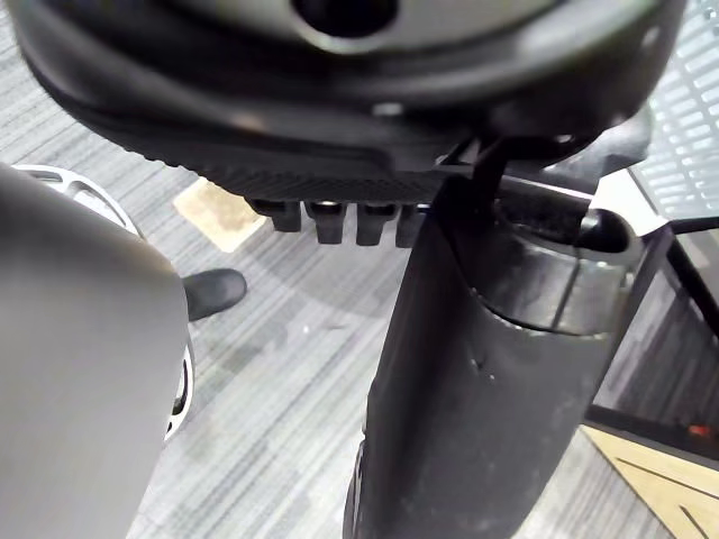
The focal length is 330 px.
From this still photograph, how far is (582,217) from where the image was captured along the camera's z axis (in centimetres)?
6.1

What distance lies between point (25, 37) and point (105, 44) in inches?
0.53

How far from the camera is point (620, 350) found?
892mm

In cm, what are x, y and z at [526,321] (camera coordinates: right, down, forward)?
(2.5, 0.6, 5.5)

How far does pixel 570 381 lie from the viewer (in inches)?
2.36

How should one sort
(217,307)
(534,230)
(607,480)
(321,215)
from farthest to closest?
(607,480), (217,307), (321,215), (534,230)

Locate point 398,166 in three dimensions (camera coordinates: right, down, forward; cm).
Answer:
(0.5, -2.2, 6.1)

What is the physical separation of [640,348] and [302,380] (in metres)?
0.915

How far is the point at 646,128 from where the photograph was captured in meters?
0.065

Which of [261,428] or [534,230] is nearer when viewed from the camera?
[534,230]

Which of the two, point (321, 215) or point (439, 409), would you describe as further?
point (321, 215)

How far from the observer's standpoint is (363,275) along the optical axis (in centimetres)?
67.8

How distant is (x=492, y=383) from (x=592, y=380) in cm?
1.8

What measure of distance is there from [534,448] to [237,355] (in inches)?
23.89

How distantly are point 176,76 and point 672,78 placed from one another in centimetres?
46.1

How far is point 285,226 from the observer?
0.130m

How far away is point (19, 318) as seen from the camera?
0.380 ft

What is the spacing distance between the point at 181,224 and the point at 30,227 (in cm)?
51.6

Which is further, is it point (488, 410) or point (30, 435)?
point (30, 435)

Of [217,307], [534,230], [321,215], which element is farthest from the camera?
[217,307]

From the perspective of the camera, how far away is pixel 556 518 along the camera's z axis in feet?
2.615

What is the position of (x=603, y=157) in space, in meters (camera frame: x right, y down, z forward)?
(0.042, -0.024, 0.061)

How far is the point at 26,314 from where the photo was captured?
118 mm
